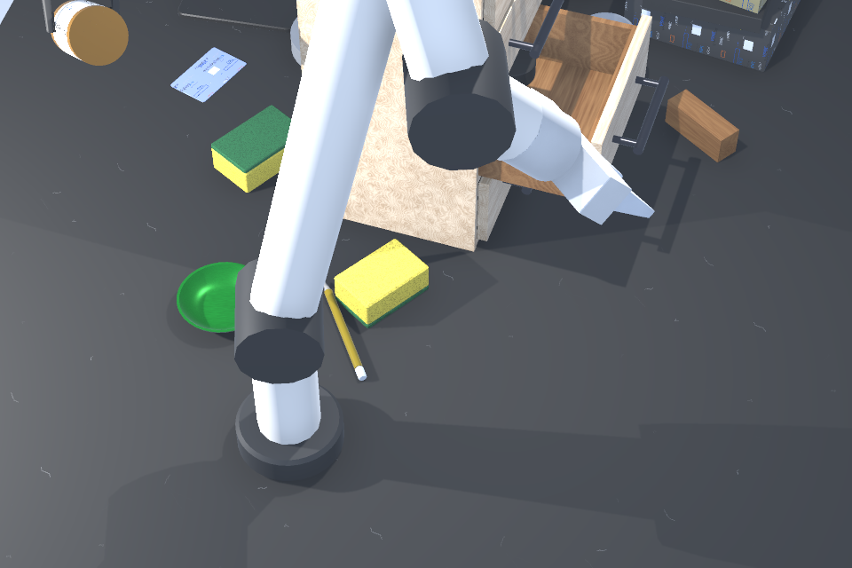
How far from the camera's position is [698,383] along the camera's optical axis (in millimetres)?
1905

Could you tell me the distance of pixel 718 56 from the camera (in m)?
2.236

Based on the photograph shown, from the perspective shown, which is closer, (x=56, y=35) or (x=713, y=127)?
(x=56, y=35)

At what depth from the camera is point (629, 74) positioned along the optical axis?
6.310 ft

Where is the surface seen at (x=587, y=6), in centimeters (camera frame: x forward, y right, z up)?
(230.4, 20.8, 35.8)

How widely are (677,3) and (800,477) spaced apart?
0.649m

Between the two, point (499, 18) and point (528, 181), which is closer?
point (499, 18)

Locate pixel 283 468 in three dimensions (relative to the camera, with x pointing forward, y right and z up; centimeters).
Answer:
(180.2, -14.4, -18.6)

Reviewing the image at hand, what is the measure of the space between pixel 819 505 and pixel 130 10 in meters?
1.089

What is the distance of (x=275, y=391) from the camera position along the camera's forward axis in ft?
5.725

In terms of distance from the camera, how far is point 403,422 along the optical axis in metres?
1.873

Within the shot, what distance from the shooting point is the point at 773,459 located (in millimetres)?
1841

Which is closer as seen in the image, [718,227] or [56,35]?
[56,35]

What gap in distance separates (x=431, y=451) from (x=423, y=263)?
0.754 ft

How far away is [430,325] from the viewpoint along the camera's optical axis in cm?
195.8

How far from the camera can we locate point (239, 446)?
183.5 centimetres

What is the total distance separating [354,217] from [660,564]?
1.825 feet
